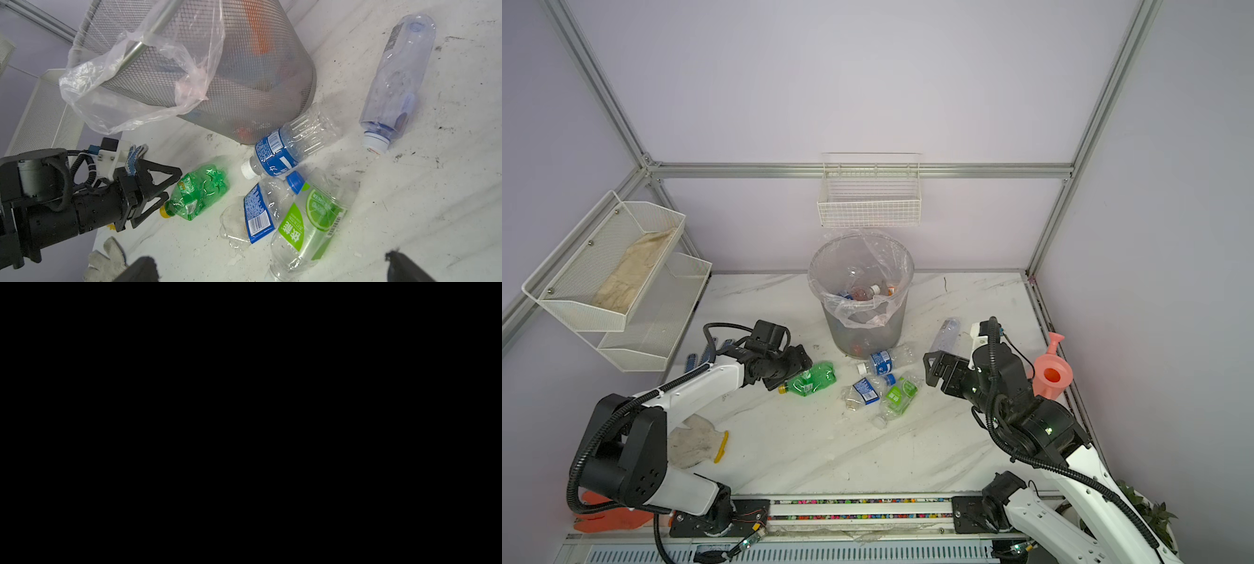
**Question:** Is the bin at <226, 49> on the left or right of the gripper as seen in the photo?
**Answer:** left

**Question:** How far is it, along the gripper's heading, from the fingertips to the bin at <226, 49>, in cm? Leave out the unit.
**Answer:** 20.3

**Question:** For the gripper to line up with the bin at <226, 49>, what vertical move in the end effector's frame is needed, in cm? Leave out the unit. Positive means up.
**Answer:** +4.1

